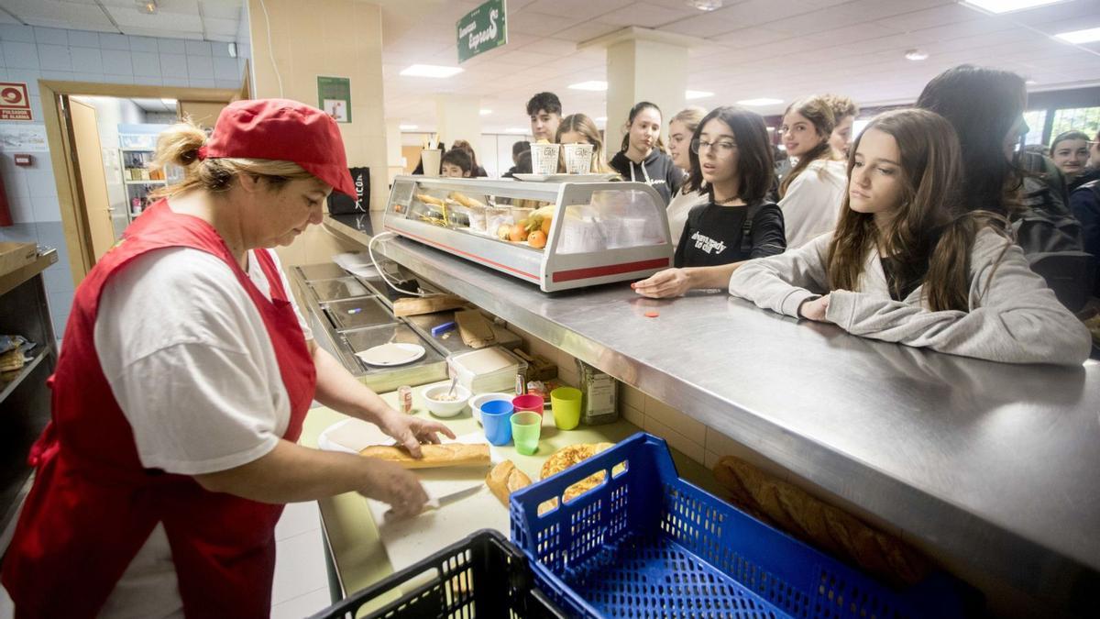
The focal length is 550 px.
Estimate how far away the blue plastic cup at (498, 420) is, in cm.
164.8
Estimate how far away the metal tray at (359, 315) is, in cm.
275.6
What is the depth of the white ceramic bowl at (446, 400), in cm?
183.7
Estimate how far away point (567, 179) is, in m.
1.576
